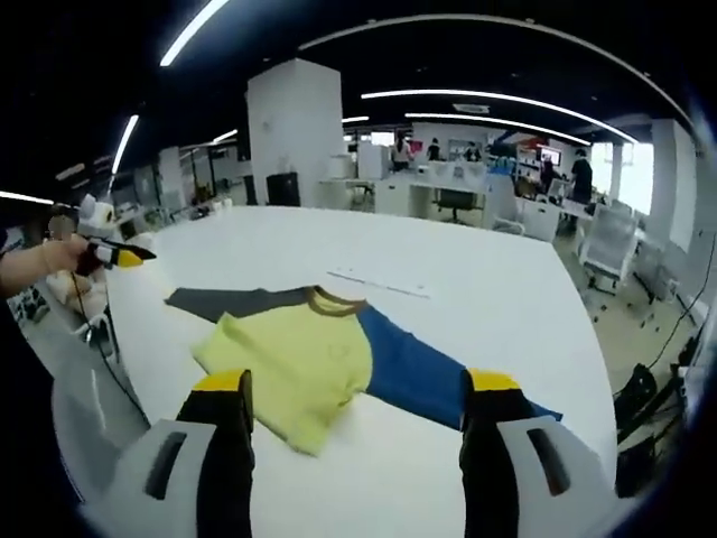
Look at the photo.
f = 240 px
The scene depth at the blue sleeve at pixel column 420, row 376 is 0.33 meters.
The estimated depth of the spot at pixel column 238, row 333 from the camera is 0.42 meters.
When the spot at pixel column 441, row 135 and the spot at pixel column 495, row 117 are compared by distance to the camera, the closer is the spot at pixel column 495, row 117.
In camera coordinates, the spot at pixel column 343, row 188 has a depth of 3.44 meters.
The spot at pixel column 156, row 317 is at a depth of 0.47 meters.
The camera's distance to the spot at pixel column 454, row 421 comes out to 0.25 meters.
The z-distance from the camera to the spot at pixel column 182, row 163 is 4.14 meters.
